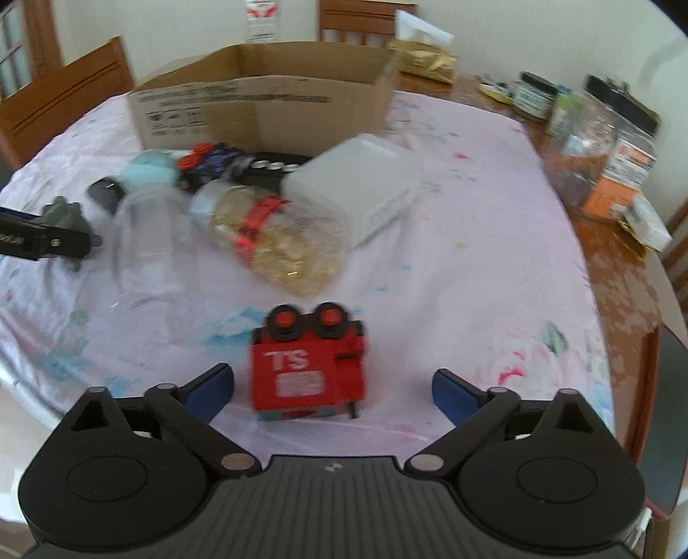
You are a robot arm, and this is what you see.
- From where this photo was taken, how far away is point 471,305?
- 18.0 cm.
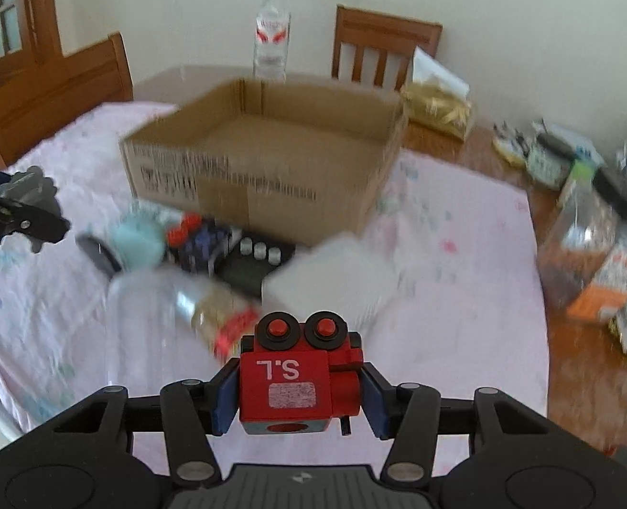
- From where this photo was taken, how far away is point 239,284?
- 27.7 cm.
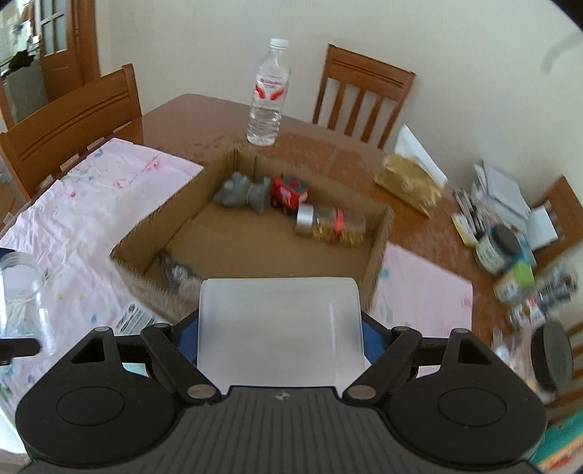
- From where this photo was taken, how far away is point 158,109?
- 57.9 cm.
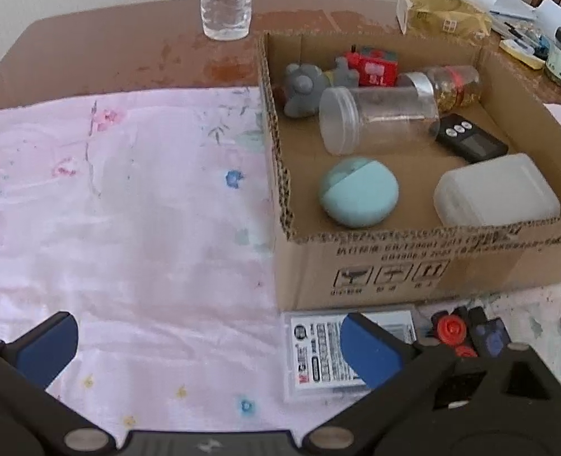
- From where this photo was taken, how far away is point 520,387?
- 8.3 cm.
